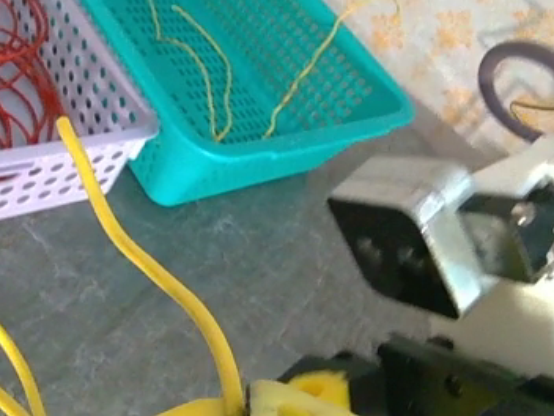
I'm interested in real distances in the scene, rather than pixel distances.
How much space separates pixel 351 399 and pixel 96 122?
1.038 feet

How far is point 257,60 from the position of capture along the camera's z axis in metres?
0.632

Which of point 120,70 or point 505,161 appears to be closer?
point 505,161

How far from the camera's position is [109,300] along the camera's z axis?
0.400 metres

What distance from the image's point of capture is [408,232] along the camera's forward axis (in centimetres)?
16.9

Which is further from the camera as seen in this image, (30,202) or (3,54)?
(3,54)

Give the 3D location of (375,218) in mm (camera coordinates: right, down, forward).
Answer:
(27, 3, 177)

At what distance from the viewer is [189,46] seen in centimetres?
61.9

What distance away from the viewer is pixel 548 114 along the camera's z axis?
2.341 ft

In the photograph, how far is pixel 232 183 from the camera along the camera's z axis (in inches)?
19.38

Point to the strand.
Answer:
(145, 260)

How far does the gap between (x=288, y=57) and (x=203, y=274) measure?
26.1cm

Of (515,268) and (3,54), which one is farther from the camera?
(3,54)

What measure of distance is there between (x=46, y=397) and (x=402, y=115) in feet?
1.156

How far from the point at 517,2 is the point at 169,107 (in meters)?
0.499

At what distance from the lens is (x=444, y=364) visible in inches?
7.63

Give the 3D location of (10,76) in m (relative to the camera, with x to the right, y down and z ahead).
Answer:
(-0.209, -0.103, 0.469)

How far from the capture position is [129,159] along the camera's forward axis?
466 millimetres
